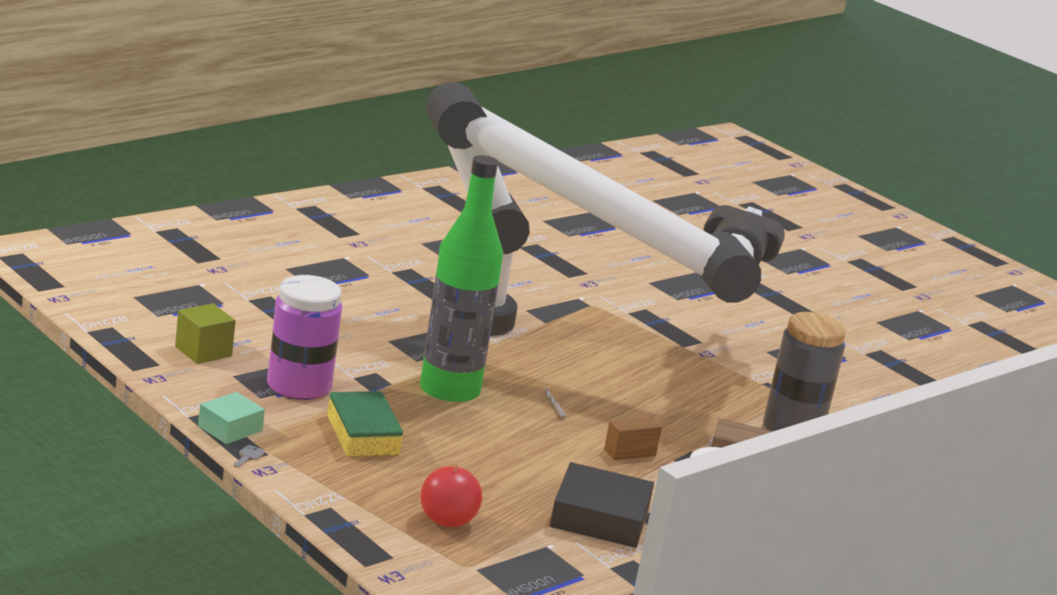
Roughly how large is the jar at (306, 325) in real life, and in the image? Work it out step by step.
Physical span: about 14.7 cm
Opposite edges: (298, 399), (312, 276)
Apparent span = sqrt((312 - 298)^2 + (399 - 276)^2) = 124 px
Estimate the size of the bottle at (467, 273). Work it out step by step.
Physical span: about 30.7 cm
Opposite edges: (447, 400), (486, 155)
Apparent span = sqrt((486 - 447)^2 + (400 - 155)^2) = 248 px
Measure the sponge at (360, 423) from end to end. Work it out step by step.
Physical span: about 7.7 cm
Opposite edges: (332, 424), (398, 422)
Apparent span = sqrt((398 - 332)^2 + (424 - 422)^2) = 66 px
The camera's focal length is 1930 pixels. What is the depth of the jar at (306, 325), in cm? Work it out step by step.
Depth = focal length * physical span / apparent span = 1930 * 14.7 / 124 = 228.8 cm
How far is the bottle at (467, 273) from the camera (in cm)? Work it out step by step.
Depth = focal length * physical span / apparent span = 1930 * 30.7 / 248 = 238.9 cm
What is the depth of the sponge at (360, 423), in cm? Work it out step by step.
Depth = focal length * physical span / apparent span = 1930 * 7.7 / 66 = 225.2 cm
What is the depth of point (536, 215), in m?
2.930
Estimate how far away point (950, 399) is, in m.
1.799
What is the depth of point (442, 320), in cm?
230.1
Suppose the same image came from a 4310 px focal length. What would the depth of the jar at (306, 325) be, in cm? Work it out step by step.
Depth = focal length * physical span / apparent span = 4310 * 14.7 / 124 = 510.9 cm
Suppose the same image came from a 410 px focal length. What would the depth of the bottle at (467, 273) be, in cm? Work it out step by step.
Depth = focal length * physical span / apparent span = 410 * 30.7 / 248 = 50.8 cm
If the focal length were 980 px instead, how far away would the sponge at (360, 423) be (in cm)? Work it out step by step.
Depth = focal length * physical span / apparent span = 980 * 7.7 / 66 = 114.3 cm
